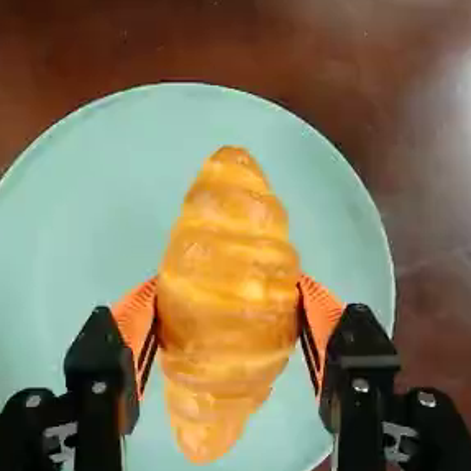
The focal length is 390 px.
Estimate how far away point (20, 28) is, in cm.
26.0
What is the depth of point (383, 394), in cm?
12.6
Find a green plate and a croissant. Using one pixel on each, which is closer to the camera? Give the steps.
Green plate: at (73, 228), depth ~ 24.6 cm
Croissant: at (227, 297), depth ~ 15.3 cm
Compare the depths: 15.3 < 24.6
Answer: croissant
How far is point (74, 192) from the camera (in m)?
0.246
